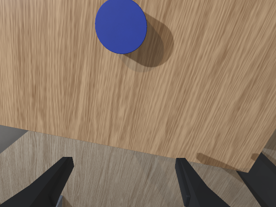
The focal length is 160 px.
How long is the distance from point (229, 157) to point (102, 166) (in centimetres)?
129.1

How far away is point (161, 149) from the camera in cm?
23.5

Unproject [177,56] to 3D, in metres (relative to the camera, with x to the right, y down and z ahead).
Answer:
(0.047, -0.055, 0.181)

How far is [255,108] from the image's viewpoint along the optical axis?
0.670 ft

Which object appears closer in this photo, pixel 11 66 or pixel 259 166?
pixel 11 66

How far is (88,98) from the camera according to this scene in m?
0.206

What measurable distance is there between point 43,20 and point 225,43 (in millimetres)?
204

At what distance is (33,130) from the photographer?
22.7cm

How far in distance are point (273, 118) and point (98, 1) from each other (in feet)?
0.866

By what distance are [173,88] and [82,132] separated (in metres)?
0.139

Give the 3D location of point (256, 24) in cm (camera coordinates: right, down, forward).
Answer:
(13.0, -8.6, 16.6)

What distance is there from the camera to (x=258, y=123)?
0.699ft

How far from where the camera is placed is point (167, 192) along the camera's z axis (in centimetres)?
147.0

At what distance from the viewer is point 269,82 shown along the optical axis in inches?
7.50

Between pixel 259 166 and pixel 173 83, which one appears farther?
pixel 259 166

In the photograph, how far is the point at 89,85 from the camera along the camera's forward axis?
0.651ft

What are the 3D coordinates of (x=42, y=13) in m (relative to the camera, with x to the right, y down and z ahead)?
(-0.103, -0.097, 0.168)

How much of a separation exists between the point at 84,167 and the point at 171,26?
56.99 inches

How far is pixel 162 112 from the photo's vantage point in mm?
210

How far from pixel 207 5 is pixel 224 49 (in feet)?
0.171
